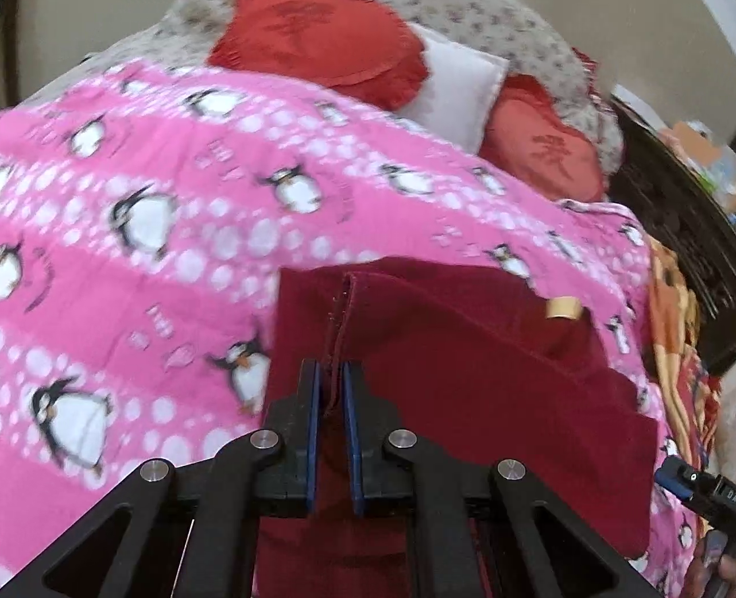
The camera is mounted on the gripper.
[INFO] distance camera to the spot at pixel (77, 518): 10.8 centimetres
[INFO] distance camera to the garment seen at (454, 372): 15.4 centimetres
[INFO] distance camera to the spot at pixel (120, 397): 15.7 centimetres
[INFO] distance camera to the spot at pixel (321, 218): 24.3 centimetres
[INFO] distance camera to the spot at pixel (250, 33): 50.3 centimetres
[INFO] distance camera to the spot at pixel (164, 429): 16.1 centimetres
